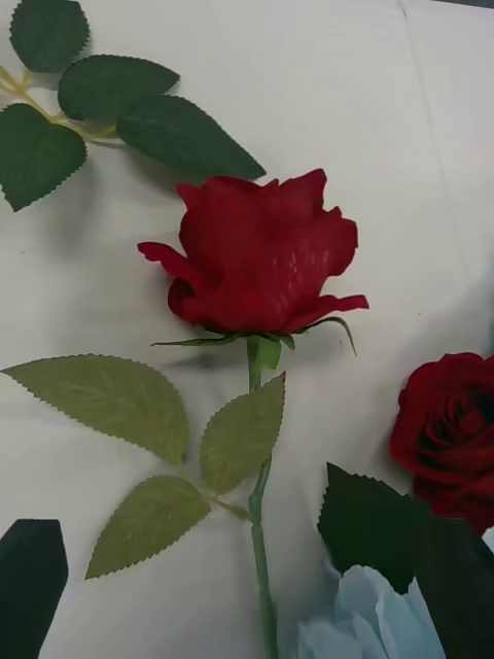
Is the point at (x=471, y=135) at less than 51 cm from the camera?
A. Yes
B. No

A. Yes

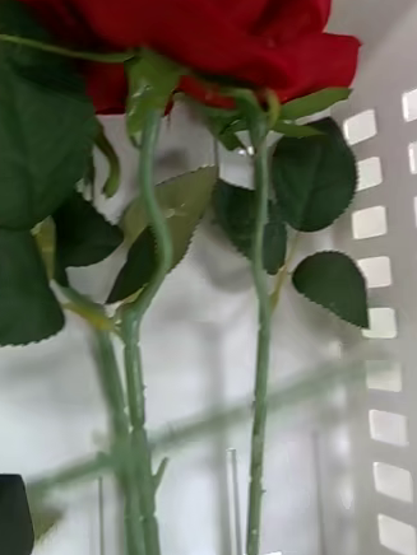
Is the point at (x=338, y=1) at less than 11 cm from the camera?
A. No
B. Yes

A. No

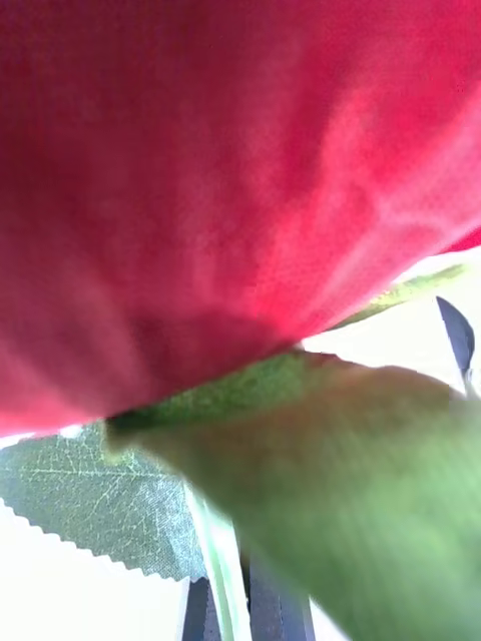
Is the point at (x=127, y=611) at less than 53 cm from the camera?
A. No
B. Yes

B. Yes

